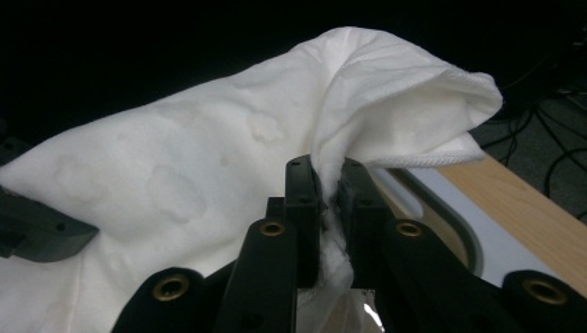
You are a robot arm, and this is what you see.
the depth at pixel [564, 217], in inches? Reply in plain English. Answer: Looks like 12.8 inches.
Find which of pixel [353, 272] and pixel [553, 38] lies farther from the camera. Reply in plain English. Answer: My answer is pixel [553, 38].
What is the depth value of pixel [310, 271], in inches? Reply in plain English. Answer: 3.0 inches.
Is the gap between the camera and pixel [568, 233] smaller than 20 inches? Answer yes or no. Answer: yes
